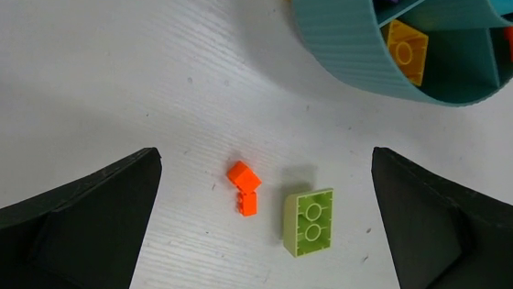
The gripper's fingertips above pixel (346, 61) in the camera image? No.
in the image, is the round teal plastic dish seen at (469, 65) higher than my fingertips Yes.
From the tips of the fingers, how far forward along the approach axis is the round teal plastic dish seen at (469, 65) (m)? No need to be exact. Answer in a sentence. The gripper's remaining advance to be level with the round teal plastic dish seen at (469, 65) is 0.09 m.
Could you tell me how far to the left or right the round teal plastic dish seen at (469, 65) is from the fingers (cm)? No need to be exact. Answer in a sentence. The side-to-side move that centers the gripper on the round teal plastic dish seen at (469, 65) is 13 cm right.
